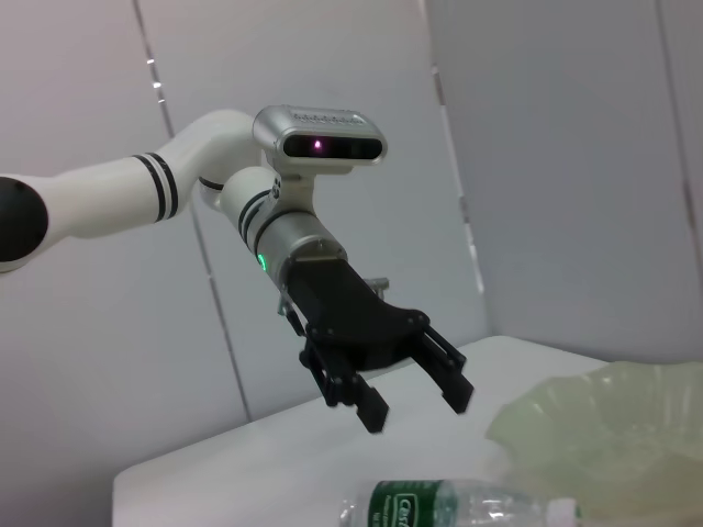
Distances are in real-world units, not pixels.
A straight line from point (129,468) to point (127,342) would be 16.7 cm long.
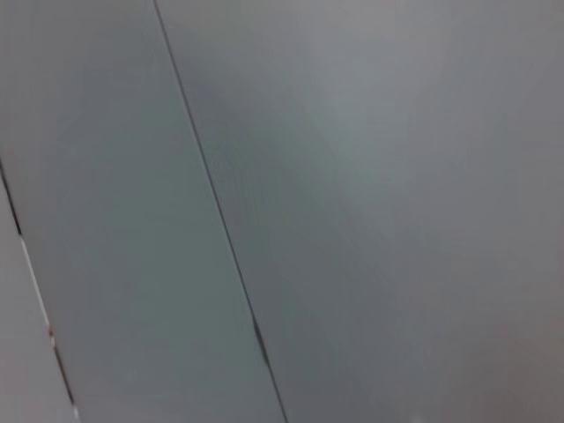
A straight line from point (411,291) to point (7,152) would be 62.0 cm long.
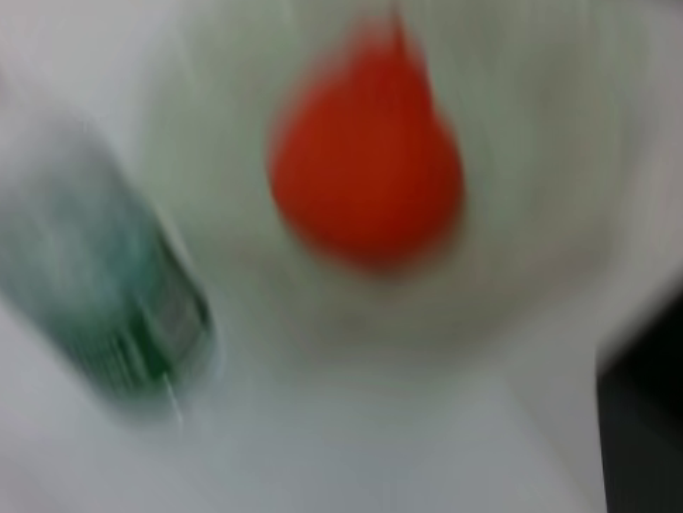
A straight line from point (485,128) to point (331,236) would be 11.3 cm long.
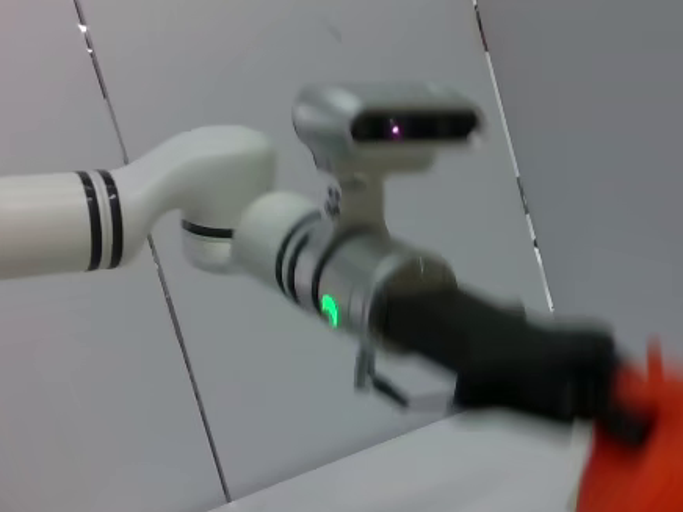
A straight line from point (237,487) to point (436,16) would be 53.2 cm long.
